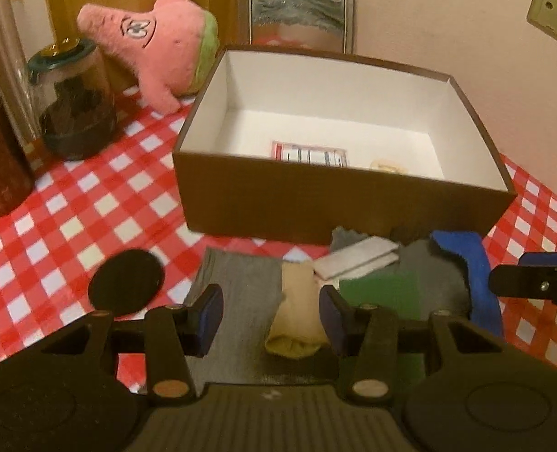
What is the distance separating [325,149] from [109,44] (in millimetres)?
356

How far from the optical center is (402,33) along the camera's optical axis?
52.6cm

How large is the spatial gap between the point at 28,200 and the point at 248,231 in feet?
1.03

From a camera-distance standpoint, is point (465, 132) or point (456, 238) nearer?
point (456, 238)

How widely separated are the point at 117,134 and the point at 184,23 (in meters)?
0.20

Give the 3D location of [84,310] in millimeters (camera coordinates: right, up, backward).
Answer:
(-196, -88, -301)

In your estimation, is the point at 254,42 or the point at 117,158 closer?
the point at 117,158

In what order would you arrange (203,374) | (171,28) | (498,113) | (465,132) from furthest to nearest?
1. (498,113)
2. (171,28)
3. (465,132)
4. (203,374)

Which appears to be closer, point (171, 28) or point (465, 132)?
point (465, 132)

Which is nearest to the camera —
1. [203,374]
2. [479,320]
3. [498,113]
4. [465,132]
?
[203,374]

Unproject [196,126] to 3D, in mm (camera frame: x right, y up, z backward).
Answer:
(-86, 105, -344)

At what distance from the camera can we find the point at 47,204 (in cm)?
37.5

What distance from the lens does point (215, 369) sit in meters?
0.28

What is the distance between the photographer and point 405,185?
286 millimetres

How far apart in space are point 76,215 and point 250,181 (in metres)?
0.24

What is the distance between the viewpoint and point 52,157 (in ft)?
1.40

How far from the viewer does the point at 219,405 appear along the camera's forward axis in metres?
0.06

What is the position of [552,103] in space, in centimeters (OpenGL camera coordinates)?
(44.4, 18.9, -39.0)

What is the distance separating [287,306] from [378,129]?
0.34 metres

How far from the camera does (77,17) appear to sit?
0.36 metres

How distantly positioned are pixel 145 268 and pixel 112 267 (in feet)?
0.12

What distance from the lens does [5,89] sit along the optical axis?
35.67 inches

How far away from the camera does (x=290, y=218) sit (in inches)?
13.28
